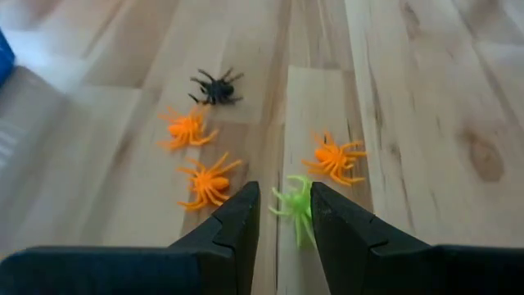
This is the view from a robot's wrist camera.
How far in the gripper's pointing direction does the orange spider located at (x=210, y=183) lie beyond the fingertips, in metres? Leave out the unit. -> 0.017
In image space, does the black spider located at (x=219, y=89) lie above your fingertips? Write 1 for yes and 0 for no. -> 1
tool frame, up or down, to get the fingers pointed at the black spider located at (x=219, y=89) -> up
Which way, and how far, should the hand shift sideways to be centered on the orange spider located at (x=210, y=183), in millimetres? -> left 36
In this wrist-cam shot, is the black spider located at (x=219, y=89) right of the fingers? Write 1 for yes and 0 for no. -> 0
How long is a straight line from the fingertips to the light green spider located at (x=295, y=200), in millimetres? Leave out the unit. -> 19
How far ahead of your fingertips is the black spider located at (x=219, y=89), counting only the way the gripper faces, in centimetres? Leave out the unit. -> 6.6
